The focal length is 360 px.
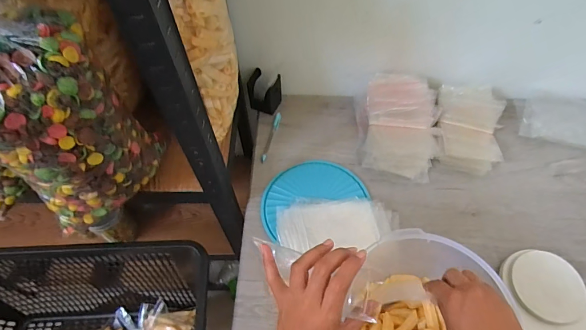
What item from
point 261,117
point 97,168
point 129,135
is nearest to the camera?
point 97,168

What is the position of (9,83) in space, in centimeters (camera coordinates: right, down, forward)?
(-30.0, -8.7, 37.7)

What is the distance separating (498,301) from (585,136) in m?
0.589

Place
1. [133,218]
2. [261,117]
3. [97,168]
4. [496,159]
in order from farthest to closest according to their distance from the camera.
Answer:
[133,218]
[261,117]
[496,159]
[97,168]

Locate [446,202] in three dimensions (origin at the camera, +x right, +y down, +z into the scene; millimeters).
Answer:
(300, 74, 698)

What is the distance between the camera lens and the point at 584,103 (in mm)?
789

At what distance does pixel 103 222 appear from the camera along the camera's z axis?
843 millimetres

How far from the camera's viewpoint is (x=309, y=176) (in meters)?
0.737

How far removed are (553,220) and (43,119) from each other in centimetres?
85.0

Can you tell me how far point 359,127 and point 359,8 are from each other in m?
0.243

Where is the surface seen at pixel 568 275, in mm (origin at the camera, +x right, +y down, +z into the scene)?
(461, 185, 598)

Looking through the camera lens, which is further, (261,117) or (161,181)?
(261,117)

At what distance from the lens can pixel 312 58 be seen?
79.7 cm

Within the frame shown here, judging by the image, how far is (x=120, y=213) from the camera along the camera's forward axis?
945mm

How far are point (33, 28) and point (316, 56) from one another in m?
0.535

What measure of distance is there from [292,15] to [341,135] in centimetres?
27.4

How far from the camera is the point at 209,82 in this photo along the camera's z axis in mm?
594

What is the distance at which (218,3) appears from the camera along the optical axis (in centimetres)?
52.8

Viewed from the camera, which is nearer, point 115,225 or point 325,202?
point 325,202

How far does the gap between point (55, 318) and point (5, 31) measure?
761 millimetres

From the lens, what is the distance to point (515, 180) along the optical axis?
0.726 m

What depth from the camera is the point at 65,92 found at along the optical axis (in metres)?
0.404

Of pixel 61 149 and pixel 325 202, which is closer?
pixel 61 149
